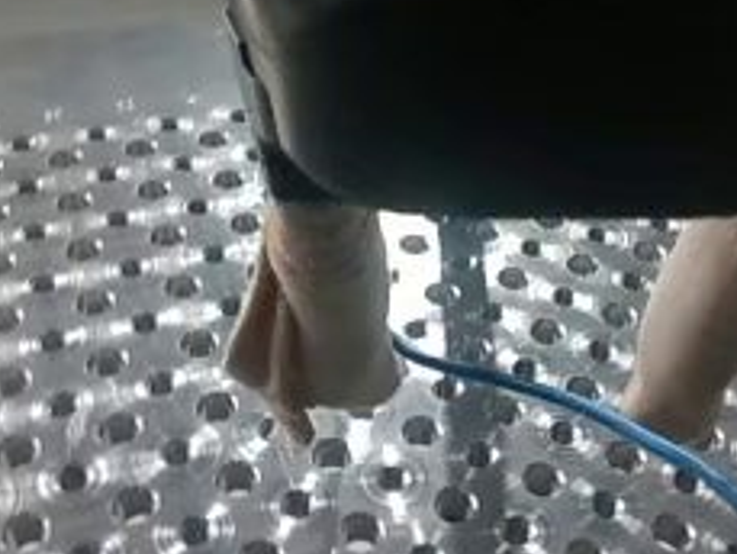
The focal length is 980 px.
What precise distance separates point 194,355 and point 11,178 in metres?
0.084

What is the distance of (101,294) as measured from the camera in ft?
0.794

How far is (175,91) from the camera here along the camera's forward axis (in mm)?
308

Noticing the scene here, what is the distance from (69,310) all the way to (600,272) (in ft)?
0.428

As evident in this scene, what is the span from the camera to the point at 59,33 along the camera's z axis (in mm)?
330

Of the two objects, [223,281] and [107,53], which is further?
[107,53]

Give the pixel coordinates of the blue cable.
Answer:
(632,433)

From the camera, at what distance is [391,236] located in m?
0.260

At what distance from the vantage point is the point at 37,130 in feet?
0.953

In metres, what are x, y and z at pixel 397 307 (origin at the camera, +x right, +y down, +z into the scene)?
(0.007, 0.008, 0.240)

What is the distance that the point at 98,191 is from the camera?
27.0 centimetres

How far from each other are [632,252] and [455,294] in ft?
0.169

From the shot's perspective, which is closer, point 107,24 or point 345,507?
point 345,507

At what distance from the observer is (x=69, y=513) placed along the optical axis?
7.68 inches

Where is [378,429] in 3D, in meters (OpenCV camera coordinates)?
(0.002, 0.033, 0.211)

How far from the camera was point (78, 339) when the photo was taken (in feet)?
0.754

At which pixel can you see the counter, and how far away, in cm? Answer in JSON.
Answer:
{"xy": [17, 513], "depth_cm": 19.5}

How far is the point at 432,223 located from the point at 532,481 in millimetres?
86

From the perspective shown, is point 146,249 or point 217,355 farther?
point 146,249
